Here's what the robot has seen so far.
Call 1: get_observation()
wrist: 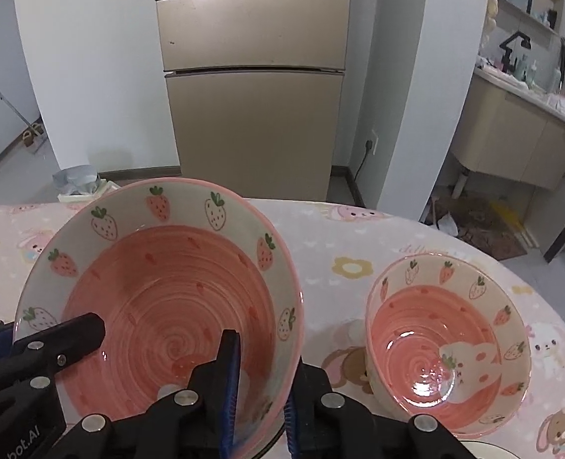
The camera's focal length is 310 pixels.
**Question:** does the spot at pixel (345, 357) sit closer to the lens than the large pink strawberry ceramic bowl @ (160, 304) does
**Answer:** No.

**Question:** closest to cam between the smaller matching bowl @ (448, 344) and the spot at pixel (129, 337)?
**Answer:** The spot at pixel (129, 337).

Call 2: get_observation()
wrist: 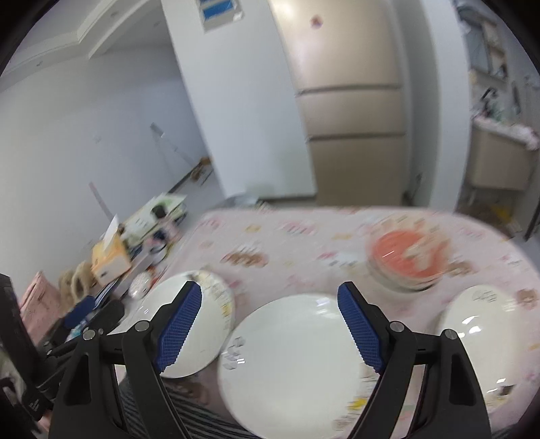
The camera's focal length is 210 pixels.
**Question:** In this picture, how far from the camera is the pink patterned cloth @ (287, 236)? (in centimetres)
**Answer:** 42.5 centimeters.

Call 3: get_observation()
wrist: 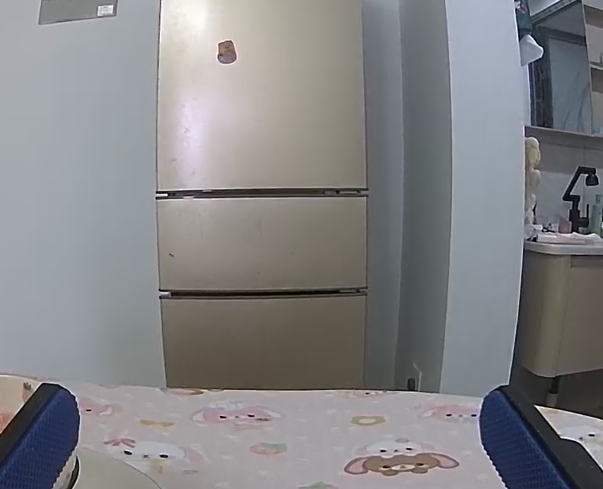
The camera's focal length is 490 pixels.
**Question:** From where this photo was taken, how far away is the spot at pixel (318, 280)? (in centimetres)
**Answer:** 117.3 centimeters.

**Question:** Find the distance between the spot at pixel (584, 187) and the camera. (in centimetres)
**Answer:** 161.1 centimeters.

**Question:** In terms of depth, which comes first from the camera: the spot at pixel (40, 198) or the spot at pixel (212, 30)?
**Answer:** The spot at pixel (212, 30).

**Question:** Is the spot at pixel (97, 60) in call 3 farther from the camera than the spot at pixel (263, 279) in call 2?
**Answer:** Yes.

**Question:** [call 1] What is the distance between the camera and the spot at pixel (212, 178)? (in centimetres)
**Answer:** 101.6 centimeters.

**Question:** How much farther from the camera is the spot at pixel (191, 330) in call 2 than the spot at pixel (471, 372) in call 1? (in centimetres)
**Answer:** 12.6 centimeters.

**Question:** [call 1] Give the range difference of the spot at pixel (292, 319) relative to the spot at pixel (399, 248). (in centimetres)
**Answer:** -18.3 centimeters.

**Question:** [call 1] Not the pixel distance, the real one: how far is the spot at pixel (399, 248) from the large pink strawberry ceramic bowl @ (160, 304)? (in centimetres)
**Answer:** 21.8 centimeters.

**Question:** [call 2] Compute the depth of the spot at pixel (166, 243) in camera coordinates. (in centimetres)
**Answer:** 49.0 centimeters.

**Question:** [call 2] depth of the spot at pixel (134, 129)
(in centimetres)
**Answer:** 203.6 centimeters.

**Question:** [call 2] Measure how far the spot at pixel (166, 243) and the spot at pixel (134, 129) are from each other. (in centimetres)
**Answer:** 250.6 centimeters.

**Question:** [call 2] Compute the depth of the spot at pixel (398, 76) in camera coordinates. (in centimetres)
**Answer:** 60.0 centimeters.

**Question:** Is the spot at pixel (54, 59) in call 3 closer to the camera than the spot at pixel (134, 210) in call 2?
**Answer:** Yes.

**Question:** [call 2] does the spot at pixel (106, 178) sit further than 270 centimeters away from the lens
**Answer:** No.

